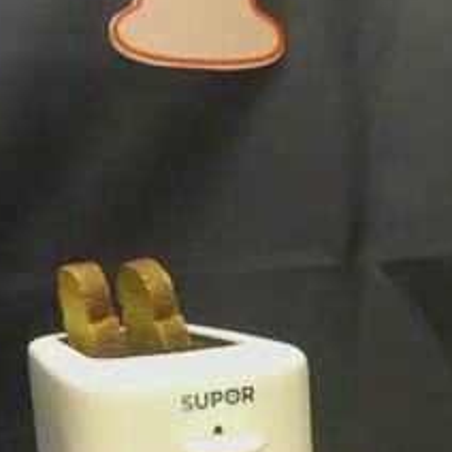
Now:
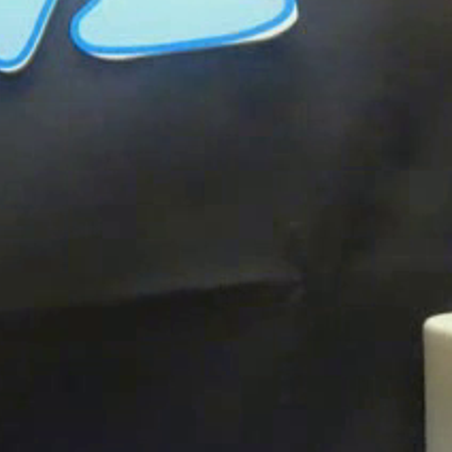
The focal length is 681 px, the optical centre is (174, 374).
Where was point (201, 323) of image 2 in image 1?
out of view
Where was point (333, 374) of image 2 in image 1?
out of view
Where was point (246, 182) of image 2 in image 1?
out of view
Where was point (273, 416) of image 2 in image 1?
out of view
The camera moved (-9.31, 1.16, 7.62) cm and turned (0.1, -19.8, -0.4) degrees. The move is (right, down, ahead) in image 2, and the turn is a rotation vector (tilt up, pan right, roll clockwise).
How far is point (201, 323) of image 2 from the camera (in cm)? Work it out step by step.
Same point in image 1: out of view, so can't triangulate
Depth by eye ~ 45.2 cm
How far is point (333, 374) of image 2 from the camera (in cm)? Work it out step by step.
Same point in image 1: out of view, so can't triangulate
Depth by eye ~ 45.9 cm
